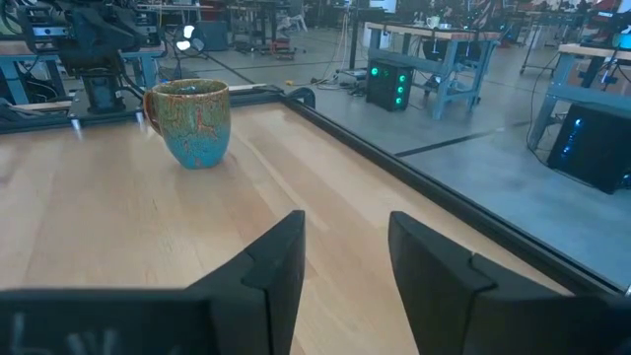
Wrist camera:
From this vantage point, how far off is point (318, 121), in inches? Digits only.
25
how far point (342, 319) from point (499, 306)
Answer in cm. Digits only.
23
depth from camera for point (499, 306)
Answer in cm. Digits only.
5
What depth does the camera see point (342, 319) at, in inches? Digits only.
10
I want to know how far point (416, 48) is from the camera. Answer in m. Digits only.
3.45
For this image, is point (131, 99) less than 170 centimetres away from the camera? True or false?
True
